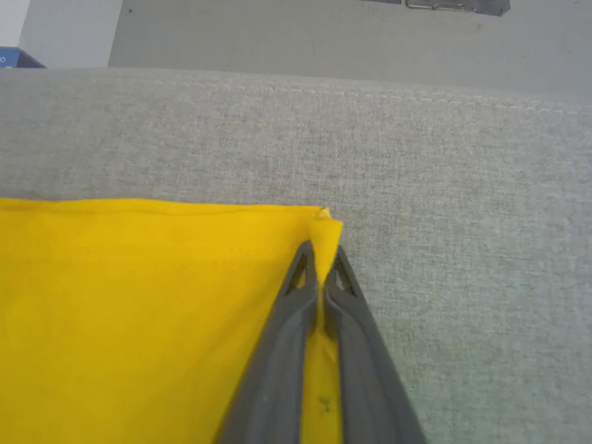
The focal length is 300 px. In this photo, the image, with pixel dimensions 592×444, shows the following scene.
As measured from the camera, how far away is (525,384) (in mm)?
109

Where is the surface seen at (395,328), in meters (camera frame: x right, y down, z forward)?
(0.039, 0.041, 0.116)

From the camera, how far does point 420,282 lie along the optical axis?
118 millimetres

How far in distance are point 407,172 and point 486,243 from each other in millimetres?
42

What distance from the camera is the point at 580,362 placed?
10.9 cm

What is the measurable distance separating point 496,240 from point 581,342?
0.051 m

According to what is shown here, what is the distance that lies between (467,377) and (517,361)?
20mm

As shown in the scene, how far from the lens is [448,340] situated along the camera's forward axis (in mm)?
113

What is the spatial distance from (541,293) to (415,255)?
2.02 inches

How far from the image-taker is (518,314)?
0.370ft

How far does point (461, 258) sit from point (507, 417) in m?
0.061

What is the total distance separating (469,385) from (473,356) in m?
0.010

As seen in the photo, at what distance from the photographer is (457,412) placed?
109mm

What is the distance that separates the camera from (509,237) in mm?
114

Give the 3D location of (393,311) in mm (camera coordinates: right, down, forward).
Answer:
(38, 35, 117)

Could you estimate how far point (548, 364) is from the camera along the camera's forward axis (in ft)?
0.358

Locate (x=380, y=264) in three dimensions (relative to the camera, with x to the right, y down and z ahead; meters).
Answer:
(0.034, 0.017, 0.121)

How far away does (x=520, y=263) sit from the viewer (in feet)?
0.378
